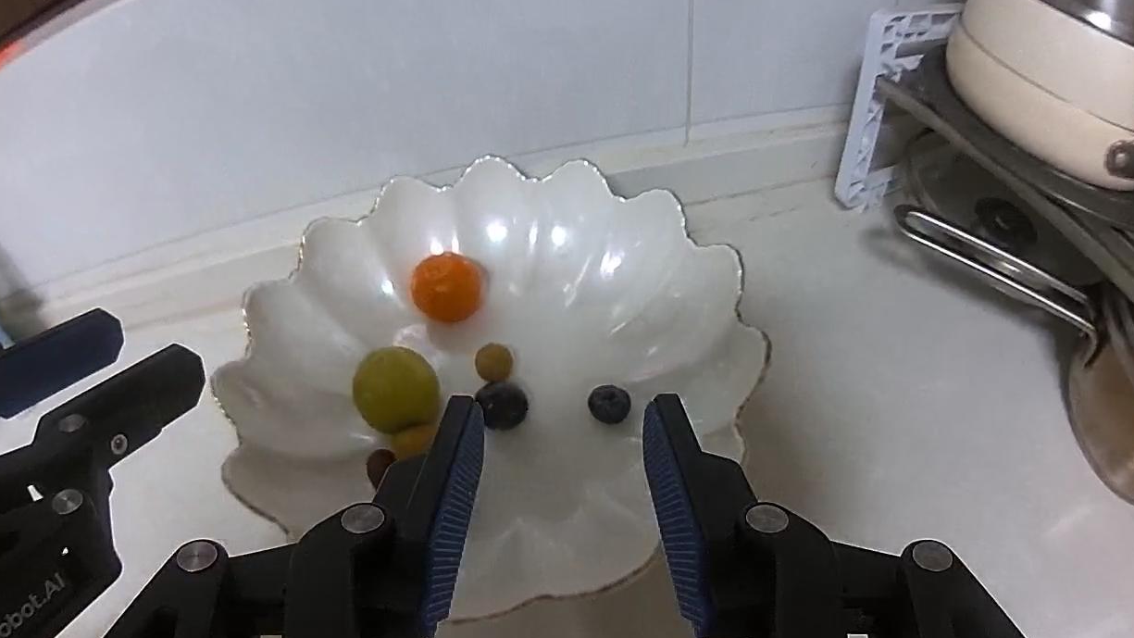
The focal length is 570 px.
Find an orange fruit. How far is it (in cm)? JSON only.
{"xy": [449, 288], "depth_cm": 34.7}
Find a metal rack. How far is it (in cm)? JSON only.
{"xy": [1009, 177], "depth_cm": 24.3}
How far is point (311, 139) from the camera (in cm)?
35.0
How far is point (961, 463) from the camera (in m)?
0.255
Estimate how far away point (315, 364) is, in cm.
32.1
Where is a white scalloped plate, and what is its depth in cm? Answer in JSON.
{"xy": [629, 260], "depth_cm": 34.7}
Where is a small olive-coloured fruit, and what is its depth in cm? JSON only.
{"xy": [495, 359], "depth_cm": 33.1}
